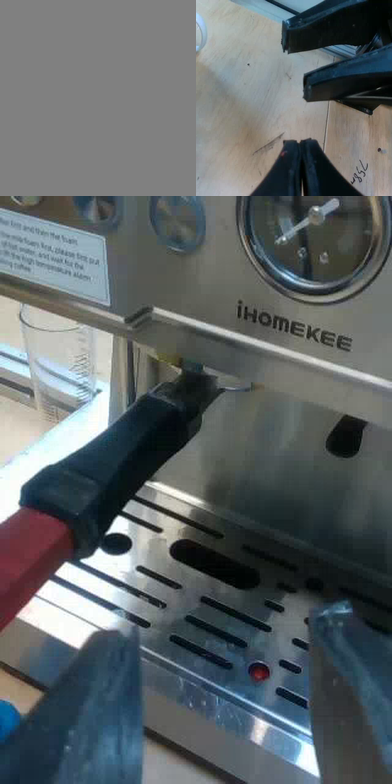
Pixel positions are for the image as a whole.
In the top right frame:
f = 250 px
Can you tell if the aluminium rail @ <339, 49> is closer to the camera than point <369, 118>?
no
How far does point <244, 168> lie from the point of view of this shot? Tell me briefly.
Close to 14.1 inches.
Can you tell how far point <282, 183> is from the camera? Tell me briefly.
About 3.1 inches.
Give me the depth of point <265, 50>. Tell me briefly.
Roughly 20.5 inches from the viewpoint.
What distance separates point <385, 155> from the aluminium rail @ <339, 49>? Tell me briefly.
It comes to 10.5 inches.
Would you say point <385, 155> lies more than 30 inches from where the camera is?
no
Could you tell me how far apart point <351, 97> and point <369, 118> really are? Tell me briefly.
About 15.0 inches apart.
